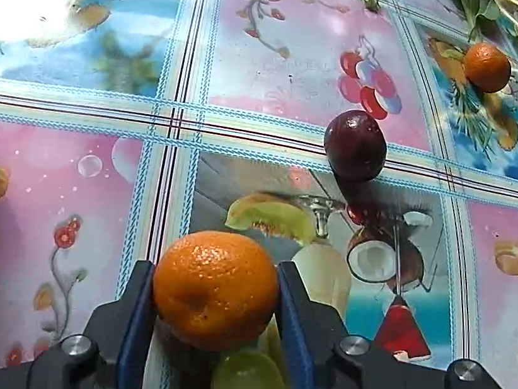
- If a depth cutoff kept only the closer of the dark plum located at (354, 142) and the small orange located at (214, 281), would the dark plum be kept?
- No
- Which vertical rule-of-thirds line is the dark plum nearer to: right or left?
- Right
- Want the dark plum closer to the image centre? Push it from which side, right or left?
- Right
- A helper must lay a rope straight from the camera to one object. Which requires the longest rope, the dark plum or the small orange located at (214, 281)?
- The dark plum
